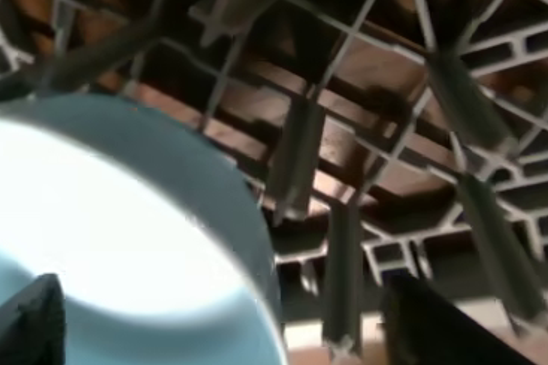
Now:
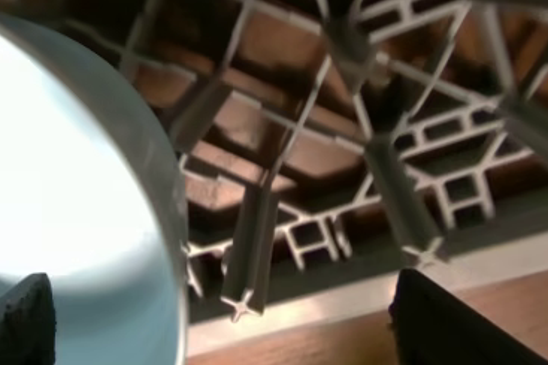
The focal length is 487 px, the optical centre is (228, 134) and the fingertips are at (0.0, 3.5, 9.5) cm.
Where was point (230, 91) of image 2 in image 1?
[324, 117]
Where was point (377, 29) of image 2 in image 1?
[485, 64]
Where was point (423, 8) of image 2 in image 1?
[539, 46]
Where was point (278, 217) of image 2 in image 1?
[362, 238]
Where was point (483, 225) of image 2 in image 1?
out of view
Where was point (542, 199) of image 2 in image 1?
out of view
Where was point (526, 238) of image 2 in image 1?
out of view
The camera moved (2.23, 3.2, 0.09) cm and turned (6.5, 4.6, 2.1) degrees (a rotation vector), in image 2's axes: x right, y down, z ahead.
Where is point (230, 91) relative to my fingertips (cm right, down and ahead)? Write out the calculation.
Match in image 1: (324, 117)
Lens distortion: small
Corrected for the turn = (324, 117) rotated by (-6.5, -4.6, -2.1) degrees = (284, 169)
Disparity in y = 169 − 91 = 78 px
Pixels from centre = 169 − 134 = 35 px
Depth = (focal length × move down − pixels from centre × move ahead) / disparity = (487 × 3.2 − 35 × 0.09) / 78 = (1558.4 − 3.15) / 78 = 1555.25 / 78 = 19.9 cm
Right of the camera = (x − centre x) × depth / focal length = (230 − 228) × 19.9 / 487 = 0.1 cm
Down from the camera = (y − centre y) × depth / focal length = (91 − 134) × 19.9 / 487 = -1.8 cm
Offset = (right, down, depth) − fingertips = (0.1, -1.8, 19.9) − (0.0, 3.5, 9.5) = (0.1, -5.3, 10.4) cm
Between the fingers? no
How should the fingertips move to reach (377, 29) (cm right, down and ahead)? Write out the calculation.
Match in image 1: (485, 64)
Lens distortion: small
Corrected for the turn = (485, 64) rotated by (-6.5, -4.6, -2.1) degrees = (433, 113)
Disparity in y = 113 − 29 = 84 px
Pixels from centre = 113 − 134 = -21 px
Depth = (focal length × move down − pixels from centre × move ahead) / disparity = (487 × 3.2 − (-21) × 0.09) / 84 = (1558.4 − (-1.89)) / 84 = 1560.29 / 84 = 18.6 cm
Right of the camera = (x − centre x) × depth / focal length = (377 − 228) × 18.6 / 487 = 5.7 cm
Down from the camera = (y − centre y) × depth / focal length = (29 − 134) × 18.6 / 487 = -4.0 cm
Offset = (right, down, depth) − fingertips = (5.7, -4.0, 18.6) − (0.0, 3.5, 9.5) = (5.7, -7.5, 9.1) cm
Between the fingers? no
